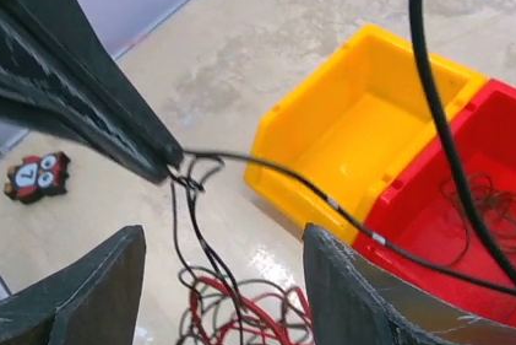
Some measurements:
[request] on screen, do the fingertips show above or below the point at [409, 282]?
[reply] Above.
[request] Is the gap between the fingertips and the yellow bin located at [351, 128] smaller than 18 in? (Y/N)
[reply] Y.
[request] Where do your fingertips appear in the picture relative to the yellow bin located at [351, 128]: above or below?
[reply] Below.
